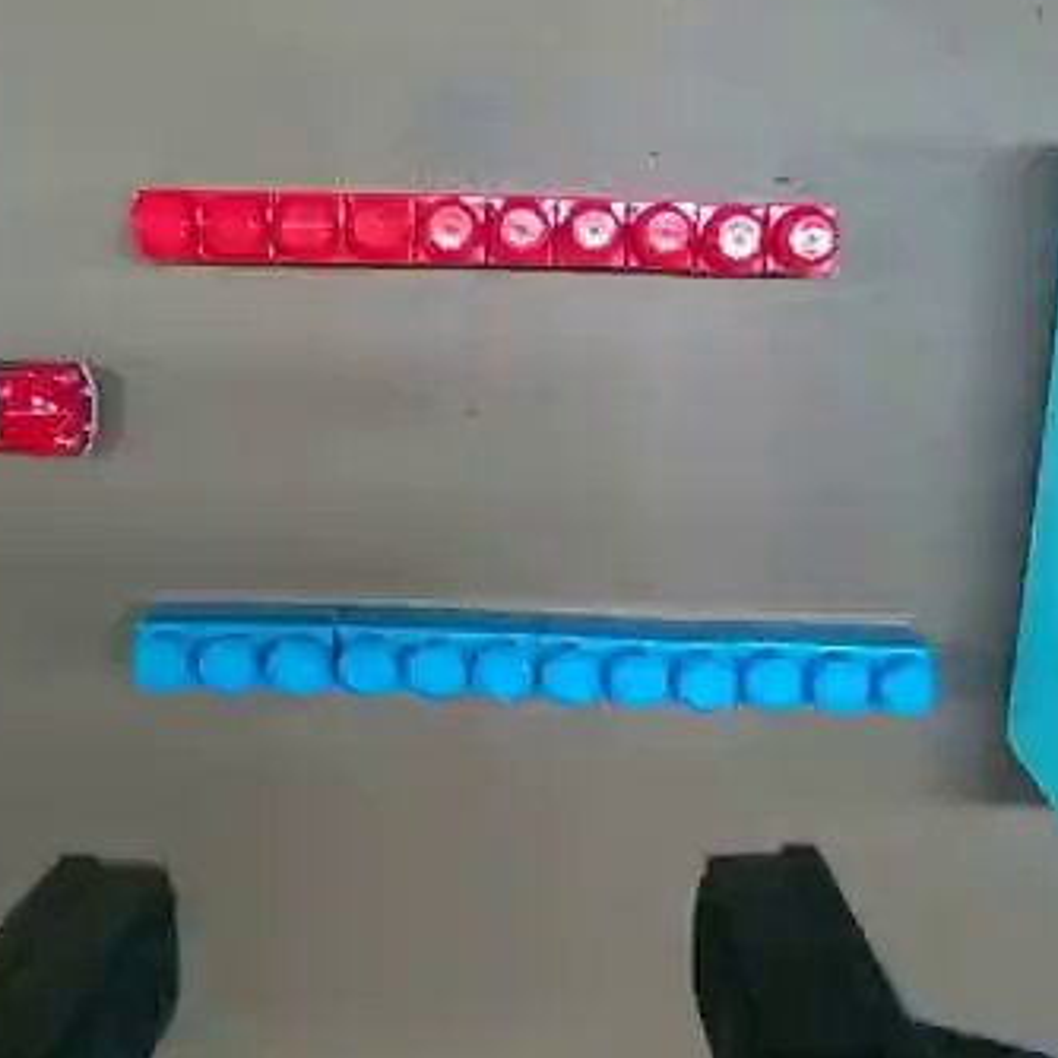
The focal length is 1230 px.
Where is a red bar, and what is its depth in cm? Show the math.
Location: (733, 242)
Edge pixels: (131, 224), (837, 241)
Size in the image = sqrt((837 - 131)^2 + (241 - 224)^2) = 706 px
Actual size ≈ 30.8 cm
Distance = focal length * actual size / size in the image = 1230 * 30.8 / 706 = 53.7 cm
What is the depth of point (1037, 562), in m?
0.608
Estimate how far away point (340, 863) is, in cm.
64.0
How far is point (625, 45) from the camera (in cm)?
56.8
